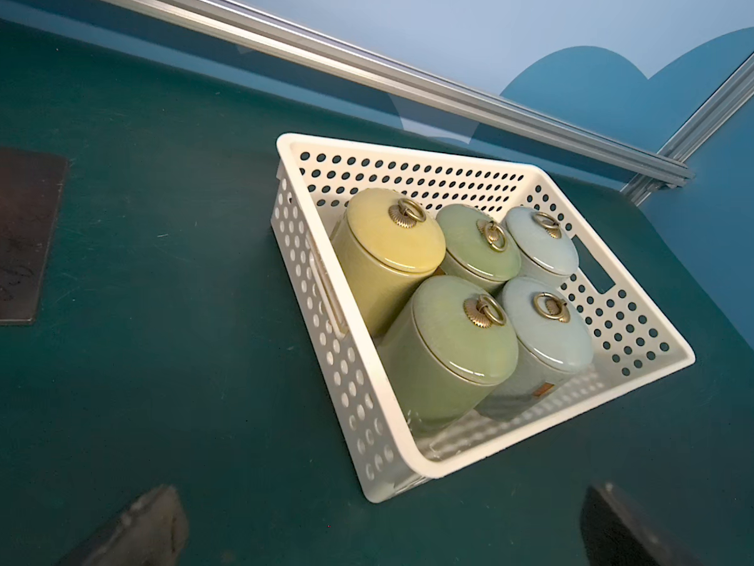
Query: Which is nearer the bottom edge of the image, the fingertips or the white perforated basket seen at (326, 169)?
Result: The fingertips.
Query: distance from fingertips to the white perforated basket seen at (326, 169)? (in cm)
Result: 29.0cm.
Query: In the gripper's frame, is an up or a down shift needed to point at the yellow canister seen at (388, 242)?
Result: Down.
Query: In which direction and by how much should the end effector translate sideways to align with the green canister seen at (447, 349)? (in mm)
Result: Right 38mm.
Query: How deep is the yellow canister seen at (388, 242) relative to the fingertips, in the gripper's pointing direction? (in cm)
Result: 19.0cm.
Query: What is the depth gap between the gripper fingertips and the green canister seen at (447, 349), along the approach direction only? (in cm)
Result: 13.3cm.
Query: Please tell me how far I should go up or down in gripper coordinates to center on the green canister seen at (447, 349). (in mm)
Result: Down 71mm.
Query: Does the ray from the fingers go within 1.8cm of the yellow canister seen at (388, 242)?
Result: No.
